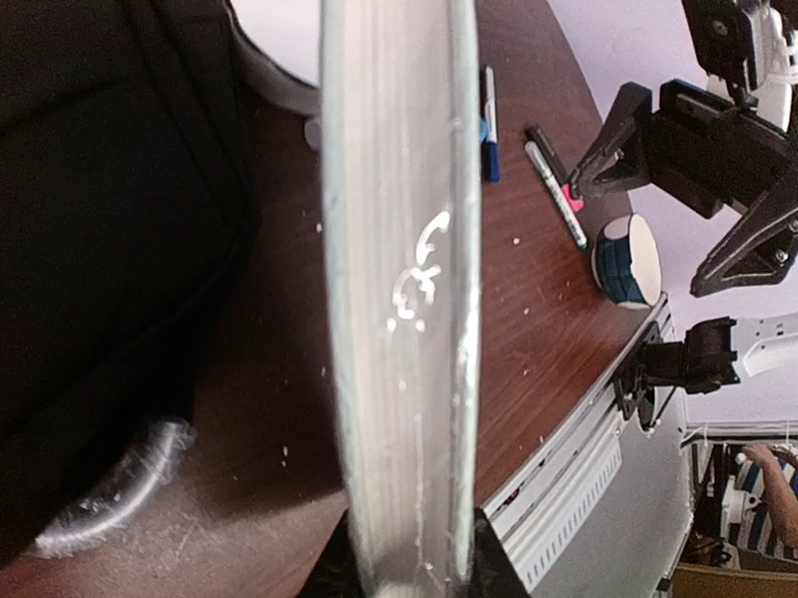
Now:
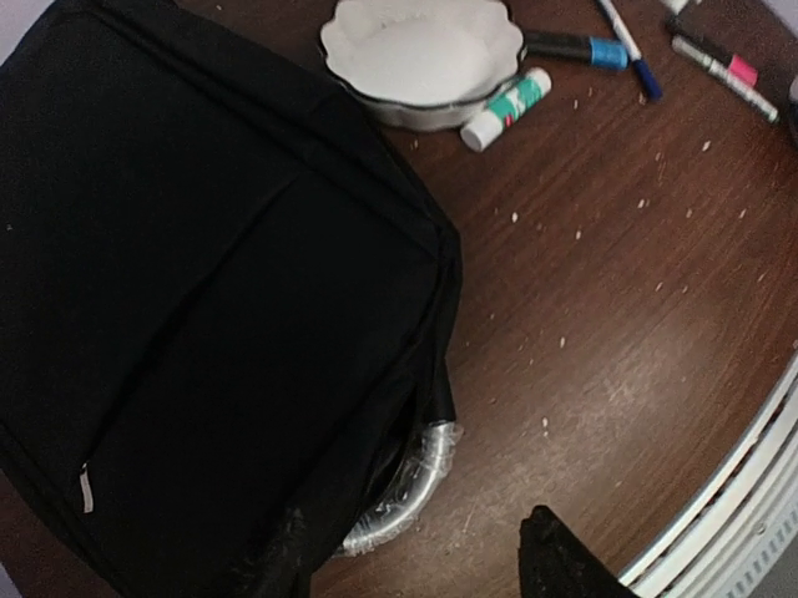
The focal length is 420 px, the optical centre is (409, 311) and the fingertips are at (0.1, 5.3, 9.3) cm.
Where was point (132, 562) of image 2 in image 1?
out of view
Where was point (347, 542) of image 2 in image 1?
[41, 540]
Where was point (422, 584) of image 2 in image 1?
out of view
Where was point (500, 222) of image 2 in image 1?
[303, 226]
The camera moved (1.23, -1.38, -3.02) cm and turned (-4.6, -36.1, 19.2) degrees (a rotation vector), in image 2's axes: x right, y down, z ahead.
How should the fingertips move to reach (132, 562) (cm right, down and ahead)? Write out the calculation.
Same point in image 1: out of view, so can't triangulate
Depth ≈ 17.2 cm
Right of the camera ≈ -15.6 cm
Down from the camera ≈ 14.2 cm
From the fingertips = (right, down, depth) - fingertips = (-15.6, 14.2, 17.2) - (0.1, 5.3, 9.3) = (-15.7, 8.9, 7.9) cm
Between the fingers? no
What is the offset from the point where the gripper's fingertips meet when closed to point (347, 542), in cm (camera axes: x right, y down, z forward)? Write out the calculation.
Same point in image 1: (41, 540)
Lens distortion: too large to triangulate
Depth ≈ 21.2 cm
Right of the camera ≈ -3.6 cm
Down from the camera ≈ 13.1 cm
From the fingertips = (right, down, depth) - fingertips = (-3.6, 13.1, 21.2) - (0.1, 5.3, 9.3) = (-3.7, 7.8, 11.9) cm
Between the fingers? no
